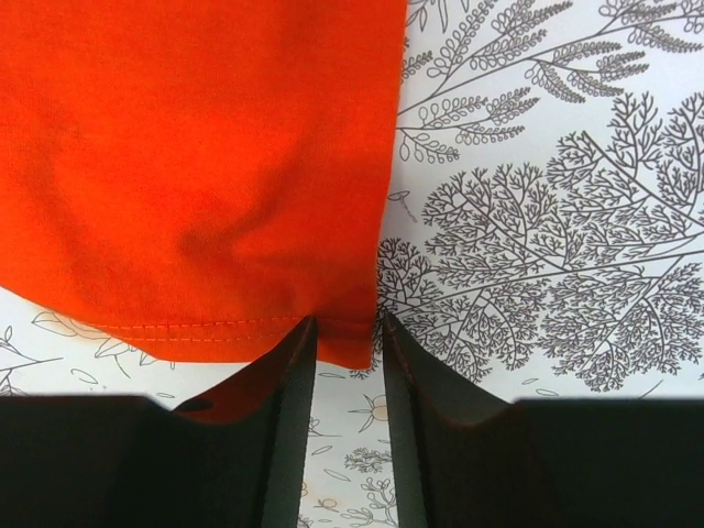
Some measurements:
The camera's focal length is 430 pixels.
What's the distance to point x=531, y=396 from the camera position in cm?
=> 17.2 centimeters.
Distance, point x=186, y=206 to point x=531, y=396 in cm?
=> 14.7 centimeters.
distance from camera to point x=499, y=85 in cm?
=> 11.1 centimeters.
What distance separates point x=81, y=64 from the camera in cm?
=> 11.1 centimeters.
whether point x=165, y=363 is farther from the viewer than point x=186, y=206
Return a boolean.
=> True
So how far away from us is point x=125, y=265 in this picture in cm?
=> 14.2 centimeters.
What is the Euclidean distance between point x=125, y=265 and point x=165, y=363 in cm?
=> 4.5 centimeters.
